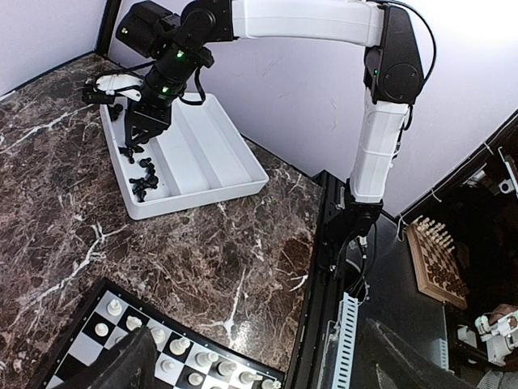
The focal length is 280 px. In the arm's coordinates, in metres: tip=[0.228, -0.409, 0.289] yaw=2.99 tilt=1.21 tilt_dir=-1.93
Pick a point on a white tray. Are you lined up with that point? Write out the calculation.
White tray: pixel (205, 165)
Spot straight below the gripper: (152, 377)
Error right in the image ≈ 0.029 m
Error up in the image ≈ 0.362 m
Image right, in the arm's axes = (cos(yaw), sin(yaw)) = (cos(2.99), sin(2.99)) = (-0.989, 0.151)
Image up, in the arm's axes = (-sin(yaw), cos(yaw)) = (-0.151, -0.989)
Move = error right × image right + error up × image up = 0.029 × (-0.989, 0.151) + 0.362 × (-0.151, -0.989) = (-0.083, -0.354) m
Goal = tip + move = (0.228, -0.409) + (-0.083, -0.354) = (0.145, -0.763) m
Distance to move = √((-0.083)² + (-0.354)²) = 0.364 m
Lined up (within 0.02 m)? 0.364 ≥ 0.02, so no
